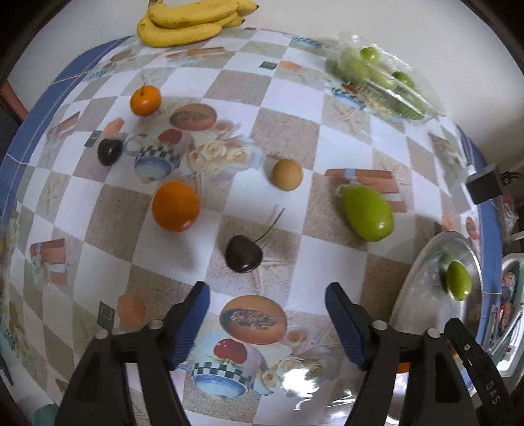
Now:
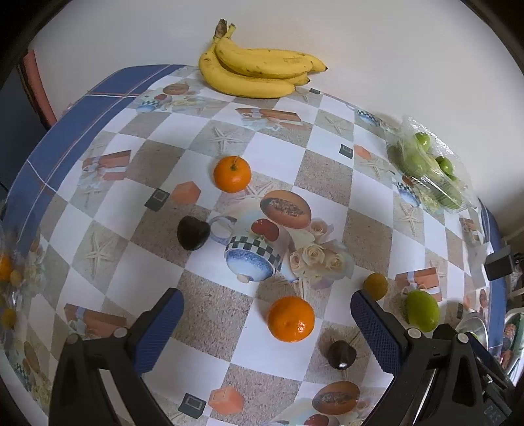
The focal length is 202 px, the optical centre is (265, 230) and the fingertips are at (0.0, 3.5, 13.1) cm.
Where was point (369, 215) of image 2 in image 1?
[287, 112]
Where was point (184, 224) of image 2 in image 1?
[101, 146]
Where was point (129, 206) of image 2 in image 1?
[74, 151]
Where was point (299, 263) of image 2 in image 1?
[197, 158]
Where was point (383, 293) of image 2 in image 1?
[296, 183]
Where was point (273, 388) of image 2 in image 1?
[172, 296]
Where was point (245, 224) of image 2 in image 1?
[153, 137]
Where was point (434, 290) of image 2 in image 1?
[392, 196]
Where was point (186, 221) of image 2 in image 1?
[102, 143]
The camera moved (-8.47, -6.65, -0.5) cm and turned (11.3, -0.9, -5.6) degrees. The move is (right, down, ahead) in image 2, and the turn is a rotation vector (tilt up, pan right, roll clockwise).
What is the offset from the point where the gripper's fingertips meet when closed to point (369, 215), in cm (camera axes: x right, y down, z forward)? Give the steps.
Same point in image 1: (287, 112)
Lens distortion: too large to triangulate
Depth by eye ≈ 21.4 cm
Right of the camera ≈ 12.2 cm
Down from the camera ≈ -1.8 cm
Offset = (right, down, depth) - fingertips = (12.2, -1.8, 21.4) - (0.0, 3.5, 13.1) = (12.2, -5.3, 8.3) cm
If I closed now, would that point be between the fingertips? no
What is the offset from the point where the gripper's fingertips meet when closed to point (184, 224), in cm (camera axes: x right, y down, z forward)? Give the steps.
Same point in image 1: (101, 146)
Lens distortion: too large to triangulate
Depth by eye ≈ 15.8 cm
Right of the camera ≈ -6.7 cm
Down from the camera ≈ -0.5 cm
Offset = (right, down, depth) - fingertips = (-6.7, -0.5, 15.8) - (0.0, 3.5, 13.1) = (-6.7, -4.0, 2.7) cm
If I closed now, would that point be between the fingertips? no
